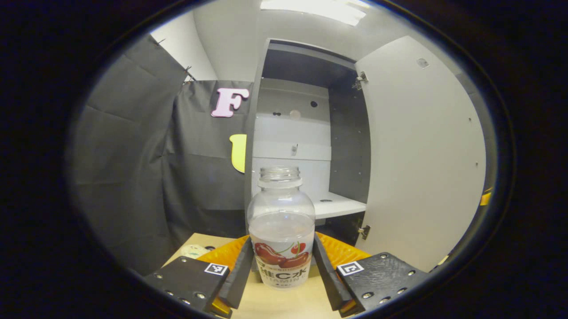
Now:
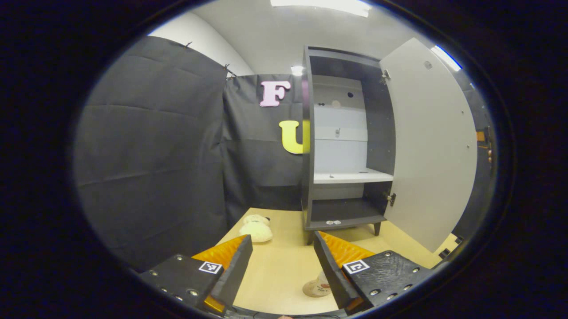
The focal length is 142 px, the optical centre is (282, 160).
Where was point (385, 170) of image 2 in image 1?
[354, 196]
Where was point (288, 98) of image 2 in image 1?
[244, 108]
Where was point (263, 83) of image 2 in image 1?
[220, 90]
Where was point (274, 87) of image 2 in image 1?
[231, 95]
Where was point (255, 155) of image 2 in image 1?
[198, 173]
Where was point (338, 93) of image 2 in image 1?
[299, 102]
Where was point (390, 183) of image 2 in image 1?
[362, 214]
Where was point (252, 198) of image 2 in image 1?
[197, 222]
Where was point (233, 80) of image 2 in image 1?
[189, 85]
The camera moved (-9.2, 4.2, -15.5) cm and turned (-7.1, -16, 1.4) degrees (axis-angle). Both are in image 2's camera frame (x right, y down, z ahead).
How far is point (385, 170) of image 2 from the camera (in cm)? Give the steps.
Same point in image 1: (354, 196)
Lens distortion: too large to triangulate
Depth ≈ 53.6 cm
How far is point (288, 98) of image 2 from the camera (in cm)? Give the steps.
Same point in image 1: (244, 108)
Lens distortion: too large to triangulate
Depth ≈ 122.4 cm
